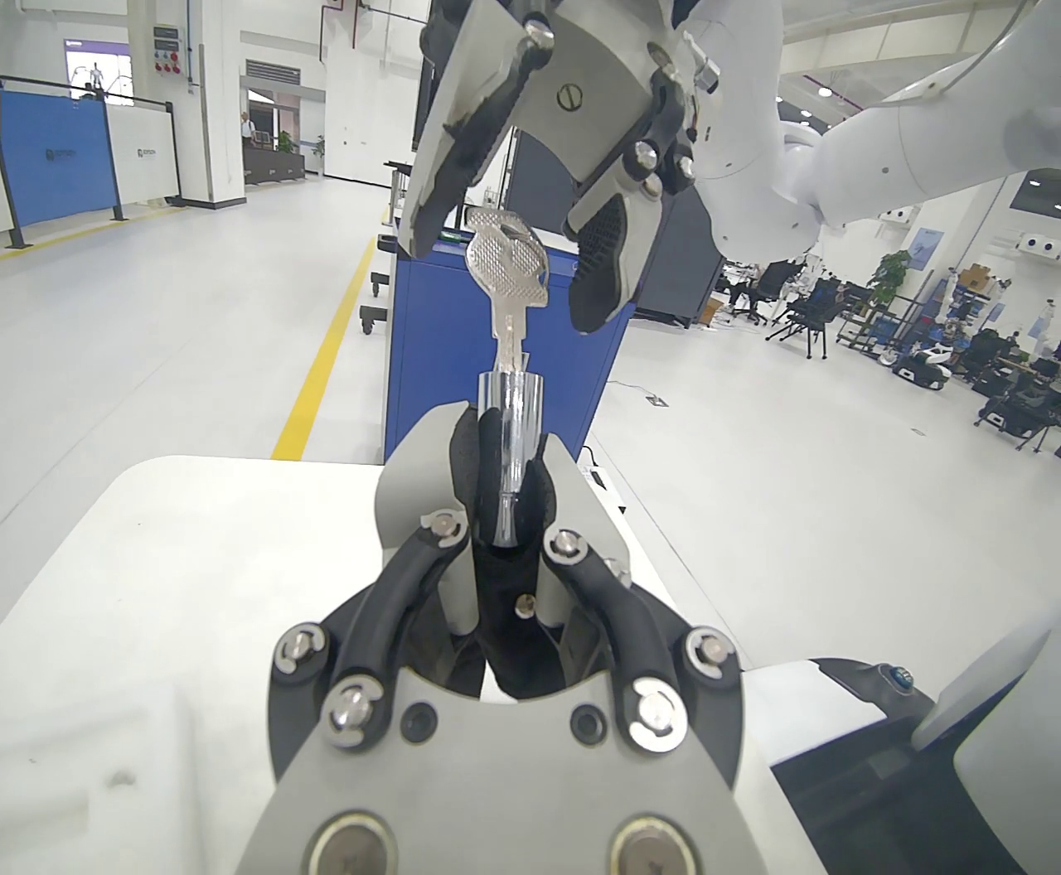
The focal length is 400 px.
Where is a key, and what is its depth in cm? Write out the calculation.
Pixel: (506, 259)
Endpoints: (506, 210), (506, 370)
Apparent size = 370 - 210 = 160 px
Actual size ≈ 4.9 cm
Distance from the camera = focal length × actual size / apparent size = 400 × 4.9 / 160 = 12.3 cm
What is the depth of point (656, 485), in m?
1.854
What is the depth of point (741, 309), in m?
5.702
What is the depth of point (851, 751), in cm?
56.4
